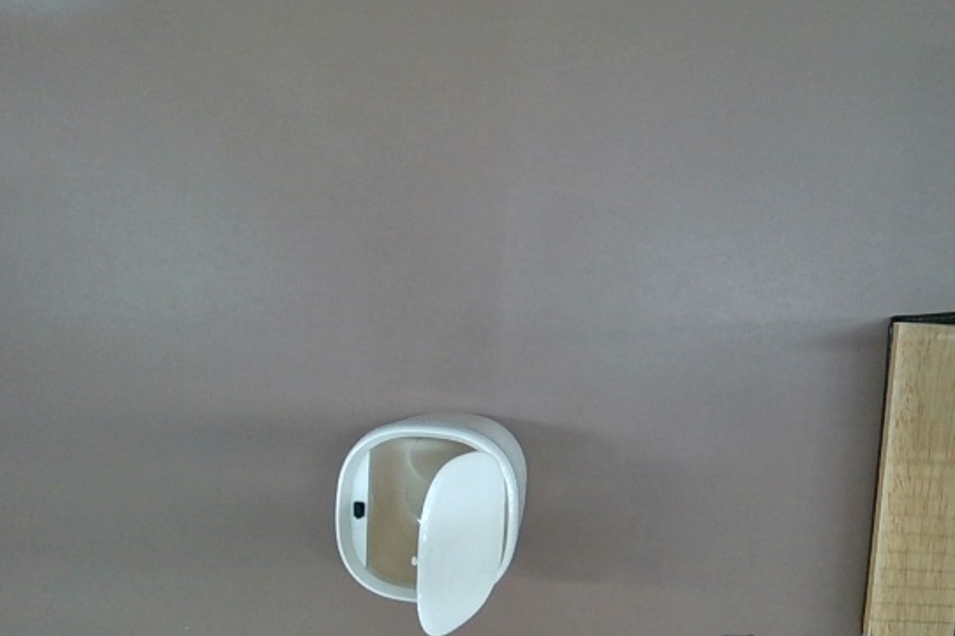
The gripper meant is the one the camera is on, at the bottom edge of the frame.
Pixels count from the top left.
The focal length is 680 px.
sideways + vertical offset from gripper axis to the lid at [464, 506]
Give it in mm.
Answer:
68 mm left; 63 mm down
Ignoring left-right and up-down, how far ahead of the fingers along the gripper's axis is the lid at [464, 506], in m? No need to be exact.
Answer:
0.32 m
